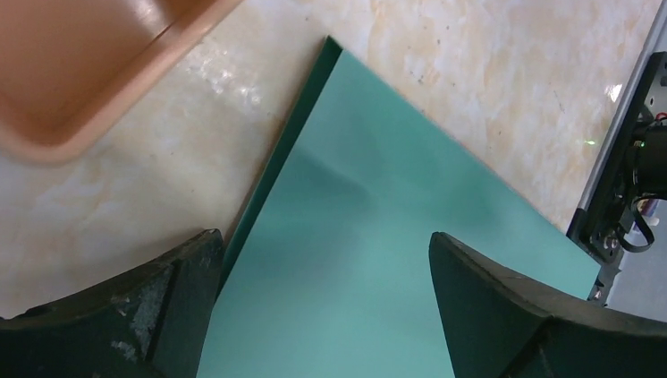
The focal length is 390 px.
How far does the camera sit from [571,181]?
0.323 m

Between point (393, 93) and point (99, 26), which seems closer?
point (99, 26)

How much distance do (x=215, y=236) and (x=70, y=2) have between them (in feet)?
0.282

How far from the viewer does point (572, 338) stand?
63mm

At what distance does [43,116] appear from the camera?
0.114 m

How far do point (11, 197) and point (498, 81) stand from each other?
24.8 centimetres

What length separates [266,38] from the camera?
15.1cm

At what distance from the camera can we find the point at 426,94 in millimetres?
208

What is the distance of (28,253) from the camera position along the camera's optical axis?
0.116m

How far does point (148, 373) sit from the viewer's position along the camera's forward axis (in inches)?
3.47

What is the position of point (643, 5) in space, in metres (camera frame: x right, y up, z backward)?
(0.274, 0.162, -0.348)

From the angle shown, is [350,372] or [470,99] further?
[470,99]

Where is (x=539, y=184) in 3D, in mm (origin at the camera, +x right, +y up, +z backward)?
(154, 4, -292)

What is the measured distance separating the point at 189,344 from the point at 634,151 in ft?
1.303

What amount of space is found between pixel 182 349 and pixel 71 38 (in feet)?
0.325

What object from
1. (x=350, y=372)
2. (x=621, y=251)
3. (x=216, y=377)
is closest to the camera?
(x=216, y=377)

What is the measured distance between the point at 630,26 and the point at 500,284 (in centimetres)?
37.0

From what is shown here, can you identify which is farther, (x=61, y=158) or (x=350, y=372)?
(x=350, y=372)

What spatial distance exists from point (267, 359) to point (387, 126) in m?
0.122

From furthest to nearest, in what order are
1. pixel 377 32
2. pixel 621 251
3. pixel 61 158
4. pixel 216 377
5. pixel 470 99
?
pixel 621 251, pixel 470 99, pixel 377 32, pixel 216 377, pixel 61 158

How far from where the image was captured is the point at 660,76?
374mm

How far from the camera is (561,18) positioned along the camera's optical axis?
275 mm

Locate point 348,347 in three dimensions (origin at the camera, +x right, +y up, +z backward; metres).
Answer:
(0.008, -0.082, -0.201)
